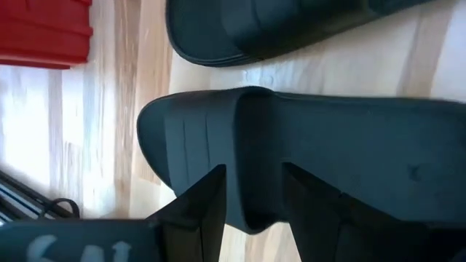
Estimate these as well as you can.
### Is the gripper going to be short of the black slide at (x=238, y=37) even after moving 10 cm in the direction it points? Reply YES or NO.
NO

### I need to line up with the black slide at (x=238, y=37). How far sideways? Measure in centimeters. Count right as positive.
-0.8

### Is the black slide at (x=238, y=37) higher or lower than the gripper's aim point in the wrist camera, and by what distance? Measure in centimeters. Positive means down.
-6.1

